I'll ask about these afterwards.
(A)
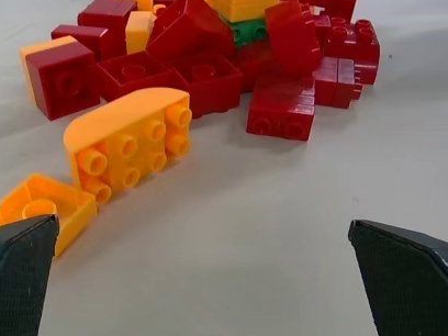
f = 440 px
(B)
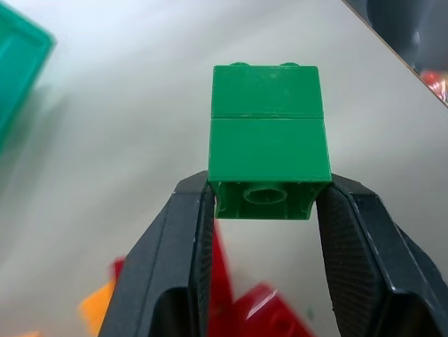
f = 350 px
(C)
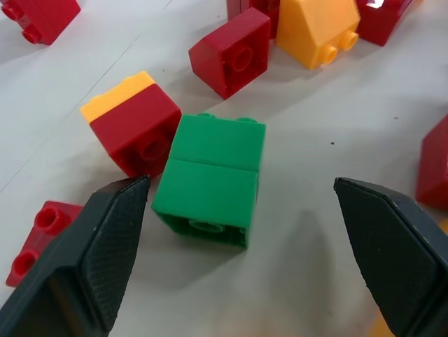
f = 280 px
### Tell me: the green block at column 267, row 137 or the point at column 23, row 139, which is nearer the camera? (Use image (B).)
The green block at column 267, row 137.

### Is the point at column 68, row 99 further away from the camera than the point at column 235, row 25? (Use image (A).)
No.

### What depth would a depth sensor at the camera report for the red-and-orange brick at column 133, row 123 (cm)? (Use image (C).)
10.8 cm.

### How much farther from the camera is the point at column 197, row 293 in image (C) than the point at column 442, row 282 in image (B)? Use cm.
4.2 cm.

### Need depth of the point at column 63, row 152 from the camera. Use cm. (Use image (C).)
14.2 cm.

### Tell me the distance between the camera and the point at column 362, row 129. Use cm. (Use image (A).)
24.1 cm.

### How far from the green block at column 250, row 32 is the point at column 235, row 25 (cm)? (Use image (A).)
1.0 cm.

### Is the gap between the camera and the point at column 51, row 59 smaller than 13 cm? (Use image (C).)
No.

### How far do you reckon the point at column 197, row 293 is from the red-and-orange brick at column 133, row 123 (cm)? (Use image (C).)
6.9 cm.

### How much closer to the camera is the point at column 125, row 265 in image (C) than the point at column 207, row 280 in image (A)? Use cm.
7.7 cm.

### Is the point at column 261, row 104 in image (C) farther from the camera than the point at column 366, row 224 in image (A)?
Yes.

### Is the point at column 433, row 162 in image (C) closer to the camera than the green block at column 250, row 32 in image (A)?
Yes.

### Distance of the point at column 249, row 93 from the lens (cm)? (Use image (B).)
9.7 cm.

